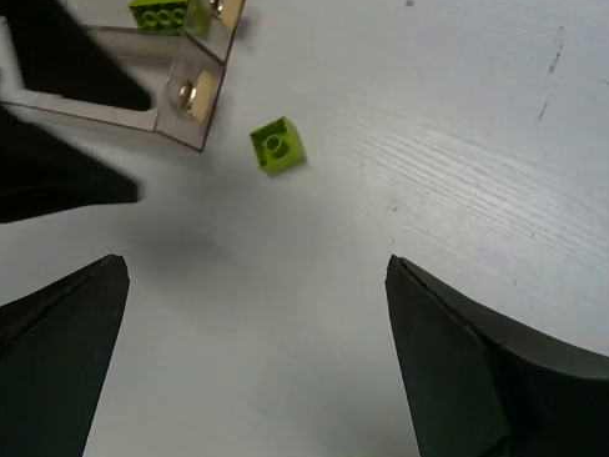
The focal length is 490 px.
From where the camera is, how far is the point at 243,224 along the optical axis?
0.393 metres

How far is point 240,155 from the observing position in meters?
0.402

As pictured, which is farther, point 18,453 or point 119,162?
point 119,162

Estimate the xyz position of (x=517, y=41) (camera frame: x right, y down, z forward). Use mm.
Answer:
(145, -127, 336)

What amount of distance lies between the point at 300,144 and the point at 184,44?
0.116 m

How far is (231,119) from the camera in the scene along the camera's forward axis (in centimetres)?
41.0

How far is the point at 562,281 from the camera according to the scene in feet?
1.016

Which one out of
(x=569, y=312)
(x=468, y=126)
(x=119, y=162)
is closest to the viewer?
(x=569, y=312)

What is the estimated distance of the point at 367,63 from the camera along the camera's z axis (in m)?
0.372

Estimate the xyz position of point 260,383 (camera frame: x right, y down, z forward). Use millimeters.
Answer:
(-34, 117, 371)

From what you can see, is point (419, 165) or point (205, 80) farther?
point (205, 80)

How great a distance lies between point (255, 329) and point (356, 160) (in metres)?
0.150

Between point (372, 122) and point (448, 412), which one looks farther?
point (372, 122)

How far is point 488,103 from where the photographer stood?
0.337 m

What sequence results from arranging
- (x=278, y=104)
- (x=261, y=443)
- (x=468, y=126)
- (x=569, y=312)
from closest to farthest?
(x=569, y=312)
(x=468, y=126)
(x=261, y=443)
(x=278, y=104)

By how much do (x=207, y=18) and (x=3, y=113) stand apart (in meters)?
0.227

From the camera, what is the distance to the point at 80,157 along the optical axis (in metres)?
0.225

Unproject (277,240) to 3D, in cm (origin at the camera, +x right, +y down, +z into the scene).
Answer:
(-2.1, 0.9, 38.1)

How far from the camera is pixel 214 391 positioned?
384 millimetres

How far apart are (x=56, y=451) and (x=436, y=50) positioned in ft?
1.122

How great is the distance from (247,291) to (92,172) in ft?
0.593

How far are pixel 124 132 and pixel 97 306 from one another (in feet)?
1.082

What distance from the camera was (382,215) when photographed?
1.162 ft
